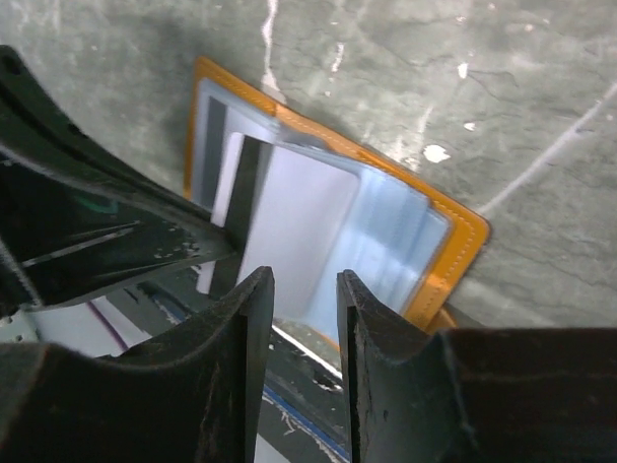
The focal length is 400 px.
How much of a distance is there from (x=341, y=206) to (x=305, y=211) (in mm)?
16

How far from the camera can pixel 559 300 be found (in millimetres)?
132

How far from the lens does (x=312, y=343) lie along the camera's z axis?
0.23 meters

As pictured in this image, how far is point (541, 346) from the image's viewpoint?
1.28 inches

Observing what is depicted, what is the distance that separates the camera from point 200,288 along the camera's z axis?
19.7 centimetres

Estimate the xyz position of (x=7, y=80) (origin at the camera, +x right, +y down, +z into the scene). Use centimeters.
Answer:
(-11.6, -5.8, 15.5)

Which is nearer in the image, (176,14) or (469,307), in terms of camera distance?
(469,307)

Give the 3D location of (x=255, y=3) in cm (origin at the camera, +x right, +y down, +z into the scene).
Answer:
(-2.2, -9.5, 16.5)

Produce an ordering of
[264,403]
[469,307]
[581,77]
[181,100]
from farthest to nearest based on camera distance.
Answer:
[264,403] > [181,100] > [469,307] > [581,77]

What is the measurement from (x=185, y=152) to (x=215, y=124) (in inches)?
1.98

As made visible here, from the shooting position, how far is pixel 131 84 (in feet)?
0.80

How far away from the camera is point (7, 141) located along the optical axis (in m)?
0.14

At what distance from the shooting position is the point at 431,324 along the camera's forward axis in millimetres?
161

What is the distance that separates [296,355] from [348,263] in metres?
0.09

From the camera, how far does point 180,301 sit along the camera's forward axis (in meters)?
0.31

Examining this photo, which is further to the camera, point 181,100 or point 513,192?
point 181,100

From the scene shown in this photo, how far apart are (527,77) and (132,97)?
22.4 cm

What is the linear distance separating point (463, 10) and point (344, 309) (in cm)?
9.6

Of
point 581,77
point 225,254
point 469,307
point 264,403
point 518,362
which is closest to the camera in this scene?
point 518,362

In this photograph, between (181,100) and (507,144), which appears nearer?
(507,144)

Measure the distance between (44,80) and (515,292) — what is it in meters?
0.37

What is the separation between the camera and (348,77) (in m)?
0.15

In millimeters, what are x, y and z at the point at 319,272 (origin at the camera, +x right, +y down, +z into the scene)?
(5, 19, 186)
